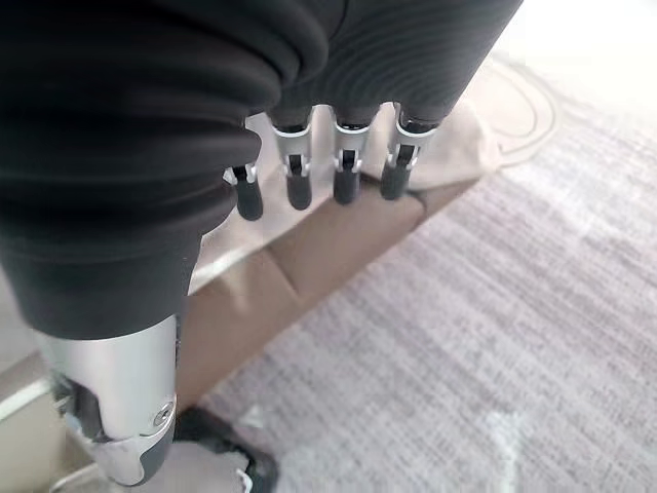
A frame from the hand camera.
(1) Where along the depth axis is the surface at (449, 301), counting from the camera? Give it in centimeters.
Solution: Roughly 61.8 centimeters.
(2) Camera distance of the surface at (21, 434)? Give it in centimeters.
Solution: The depth is 30.4 centimeters.
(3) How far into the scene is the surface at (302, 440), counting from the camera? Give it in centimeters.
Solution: 51.2 centimeters or so.
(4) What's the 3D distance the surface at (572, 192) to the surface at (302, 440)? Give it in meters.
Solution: Looks like 0.755 meters.
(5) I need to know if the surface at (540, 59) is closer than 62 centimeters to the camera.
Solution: no
